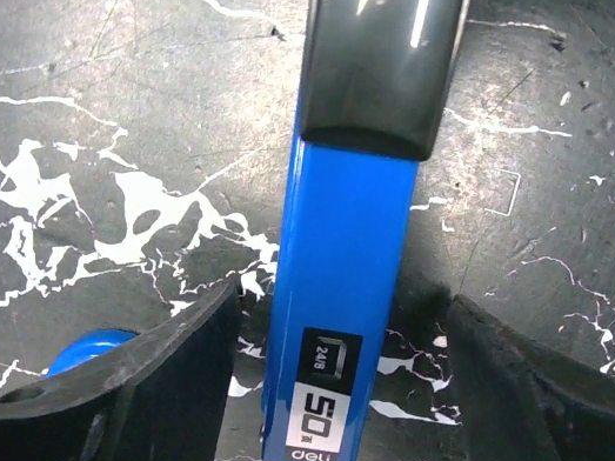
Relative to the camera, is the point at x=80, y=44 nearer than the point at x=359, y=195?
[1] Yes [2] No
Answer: 2
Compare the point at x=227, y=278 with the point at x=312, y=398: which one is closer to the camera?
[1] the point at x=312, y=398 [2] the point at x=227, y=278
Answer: 1
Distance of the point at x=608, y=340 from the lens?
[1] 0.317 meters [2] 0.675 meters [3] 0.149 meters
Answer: 3
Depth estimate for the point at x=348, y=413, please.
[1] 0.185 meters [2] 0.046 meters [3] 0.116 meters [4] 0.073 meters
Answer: 3
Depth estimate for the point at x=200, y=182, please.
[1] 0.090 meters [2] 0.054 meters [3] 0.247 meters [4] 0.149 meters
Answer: 4
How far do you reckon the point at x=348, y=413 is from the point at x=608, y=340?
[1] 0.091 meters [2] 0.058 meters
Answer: 1
